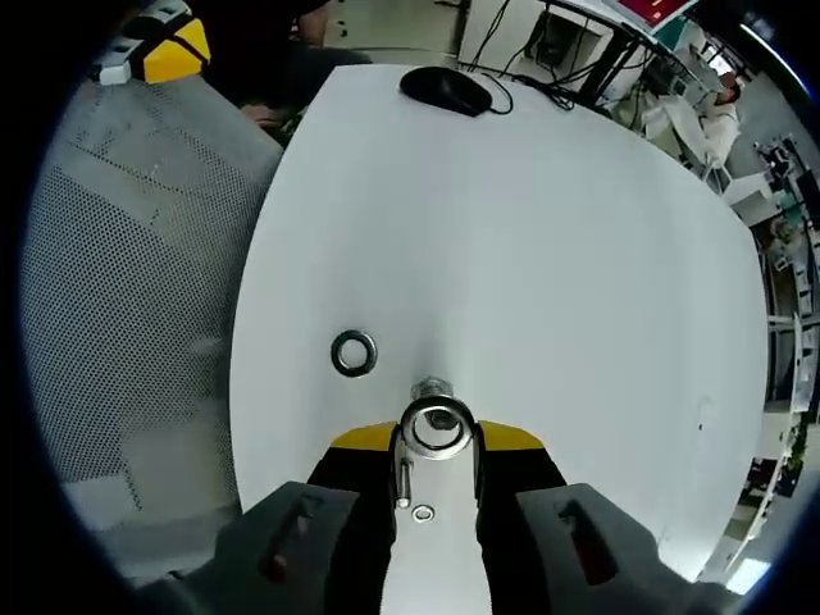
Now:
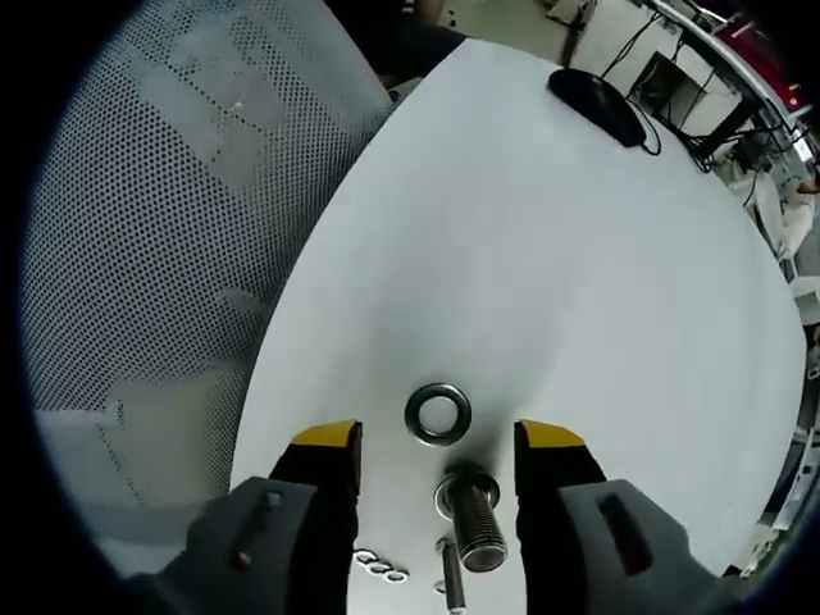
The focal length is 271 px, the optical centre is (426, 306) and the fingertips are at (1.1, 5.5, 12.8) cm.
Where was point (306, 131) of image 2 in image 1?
[217, 181]
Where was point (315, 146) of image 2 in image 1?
[228, 192]
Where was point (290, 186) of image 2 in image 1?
[218, 231]
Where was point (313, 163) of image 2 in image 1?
[231, 207]
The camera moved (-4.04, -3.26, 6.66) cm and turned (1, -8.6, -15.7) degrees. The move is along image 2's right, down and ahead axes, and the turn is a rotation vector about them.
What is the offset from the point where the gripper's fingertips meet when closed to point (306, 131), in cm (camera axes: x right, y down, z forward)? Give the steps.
Same point in image 1: (217, 181)
Lens distortion: too large to triangulate
Depth by eye ~ 14.8 cm
Right of the camera ~ -8.4 cm
Down from the camera ~ -12.4 cm
From the fingertips = (right, down, depth) - fingertips = (-8.4, -12.4, 14.8) - (1.1, 5.5, 12.8) = (-9.5, -17.9, 2.0) cm
Between the fingers? no
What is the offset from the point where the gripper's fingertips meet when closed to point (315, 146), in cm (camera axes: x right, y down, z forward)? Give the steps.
Same point in image 1: (228, 192)
Lens distortion: too large to triangulate
Depth by eye ~ 15.9 cm
Right of the camera ~ -8.0 cm
Down from the camera ~ -11.6 cm
From the fingertips = (right, down, depth) - fingertips = (-8.0, -11.6, 15.9) - (1.1, 5.5, 12.8) = (-9.1, -17.1, 3.1) cm
Between the fingers? no
